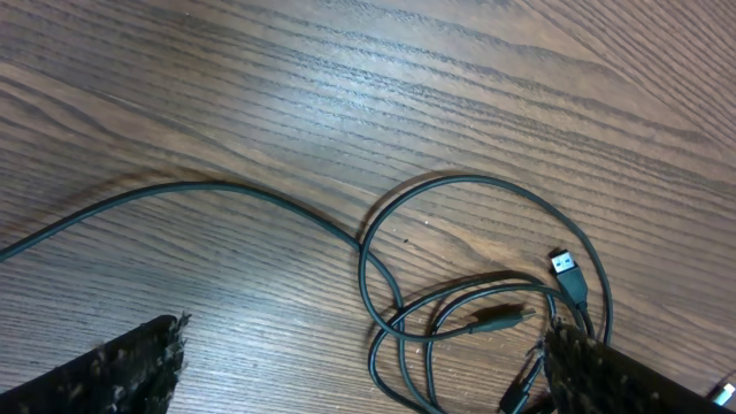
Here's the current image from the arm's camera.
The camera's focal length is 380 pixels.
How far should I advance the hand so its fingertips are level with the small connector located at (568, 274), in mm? 133 mm
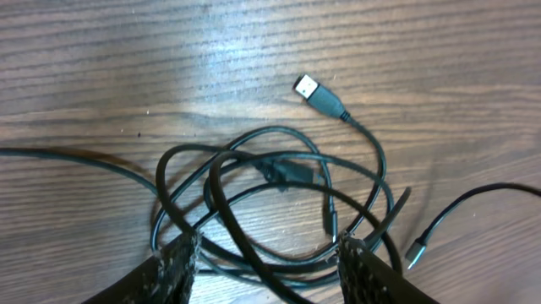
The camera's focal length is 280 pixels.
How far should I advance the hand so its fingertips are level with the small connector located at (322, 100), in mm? 124 mm
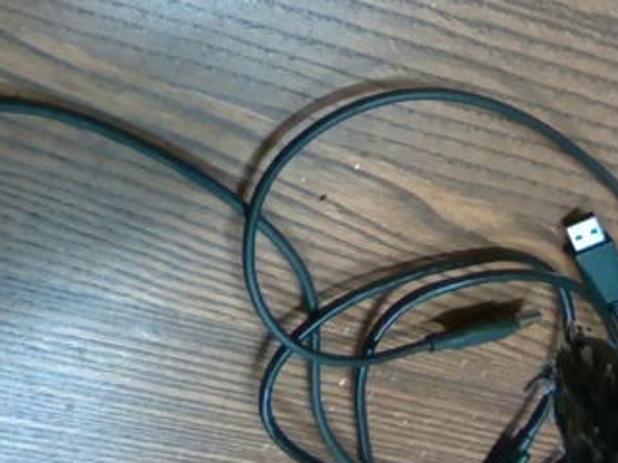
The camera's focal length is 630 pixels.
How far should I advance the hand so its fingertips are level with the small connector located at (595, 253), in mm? 133 mm
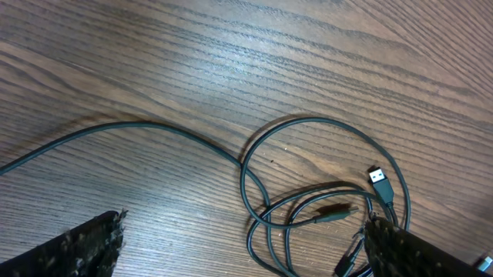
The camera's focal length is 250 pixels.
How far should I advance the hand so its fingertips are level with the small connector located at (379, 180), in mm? 134 mm
